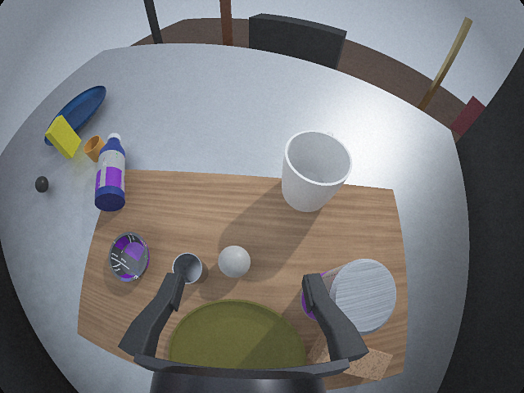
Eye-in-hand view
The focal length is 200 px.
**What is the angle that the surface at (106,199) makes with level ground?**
90 deg

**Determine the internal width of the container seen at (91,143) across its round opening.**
0.045 m

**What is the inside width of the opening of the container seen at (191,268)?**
0.035 m

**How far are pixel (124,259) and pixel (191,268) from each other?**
0.114 m

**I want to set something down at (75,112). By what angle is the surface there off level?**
1 deg

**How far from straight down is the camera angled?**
28 deg

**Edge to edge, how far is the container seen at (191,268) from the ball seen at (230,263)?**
0.017 m

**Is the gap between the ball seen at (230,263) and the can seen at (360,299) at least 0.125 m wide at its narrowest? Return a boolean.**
false

